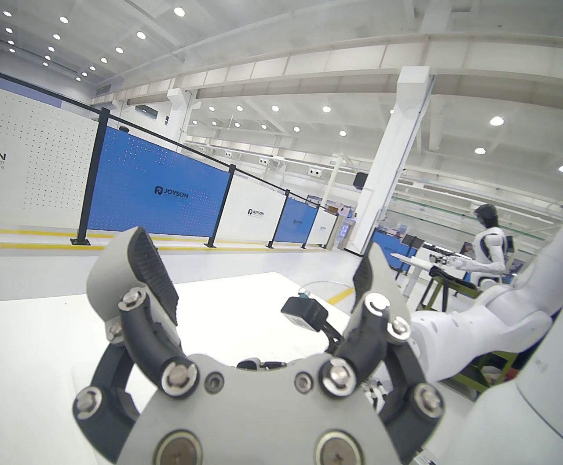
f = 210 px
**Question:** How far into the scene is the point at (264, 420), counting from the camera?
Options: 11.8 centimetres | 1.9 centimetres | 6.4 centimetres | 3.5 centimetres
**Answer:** 6.4 centimetres

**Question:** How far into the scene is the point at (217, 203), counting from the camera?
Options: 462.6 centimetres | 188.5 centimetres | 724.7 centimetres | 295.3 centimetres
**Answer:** 295.3 centimetres

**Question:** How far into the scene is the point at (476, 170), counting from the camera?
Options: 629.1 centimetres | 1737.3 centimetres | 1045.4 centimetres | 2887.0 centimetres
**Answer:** 629.1 centimetres

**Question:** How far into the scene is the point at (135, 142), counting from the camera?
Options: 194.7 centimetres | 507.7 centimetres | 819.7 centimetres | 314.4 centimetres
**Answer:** 194.7 centimetres

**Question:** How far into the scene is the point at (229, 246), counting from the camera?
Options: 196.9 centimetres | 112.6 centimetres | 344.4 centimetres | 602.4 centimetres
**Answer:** 344.4 centimetres

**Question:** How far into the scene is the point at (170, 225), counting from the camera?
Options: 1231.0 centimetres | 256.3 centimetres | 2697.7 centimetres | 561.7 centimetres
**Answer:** 256.3 centimetres

